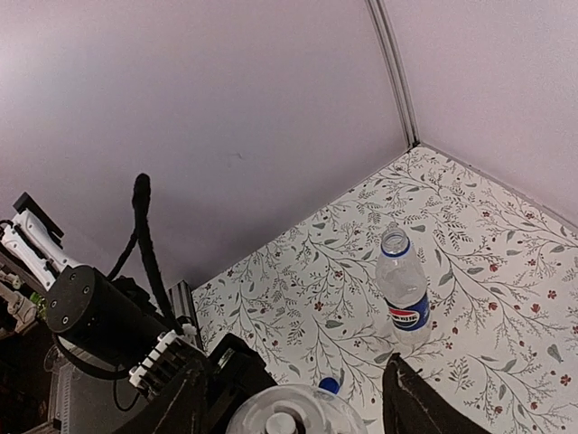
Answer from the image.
To end up at the bright blue bottle cap at column 334, row 384, does the white cap at column 282, row 422 have to move farther from the camera or closer to it?
a) closer b) farther
b
For avoiding the bright blue bottle cap at column 334, row 384, which lateral direction is correct for the gripper?
a) right b) left
b
